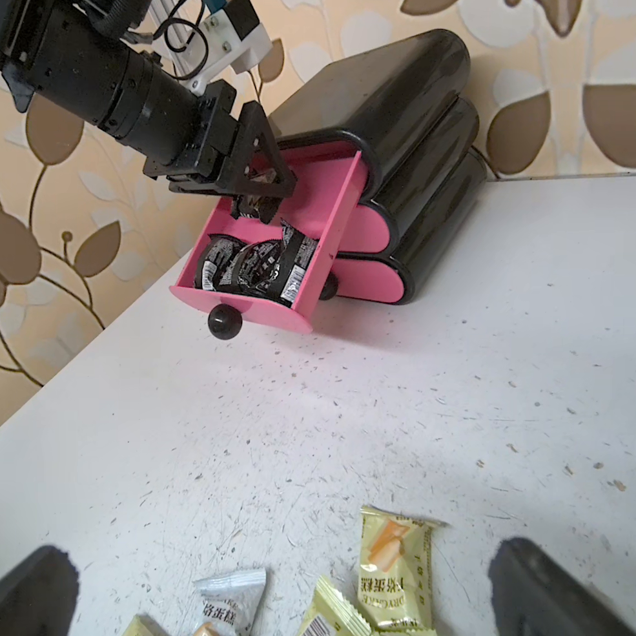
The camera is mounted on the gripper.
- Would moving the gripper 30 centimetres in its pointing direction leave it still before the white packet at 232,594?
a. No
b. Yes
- a
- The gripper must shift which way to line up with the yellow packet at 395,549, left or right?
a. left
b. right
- b
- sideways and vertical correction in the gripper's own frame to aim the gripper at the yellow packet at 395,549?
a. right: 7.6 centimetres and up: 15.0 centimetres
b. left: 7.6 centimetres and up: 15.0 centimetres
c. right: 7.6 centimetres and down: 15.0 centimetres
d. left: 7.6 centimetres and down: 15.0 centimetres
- c
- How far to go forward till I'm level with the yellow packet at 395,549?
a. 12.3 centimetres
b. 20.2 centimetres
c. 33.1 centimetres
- a
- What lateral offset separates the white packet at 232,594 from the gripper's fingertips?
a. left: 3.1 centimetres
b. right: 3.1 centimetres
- a
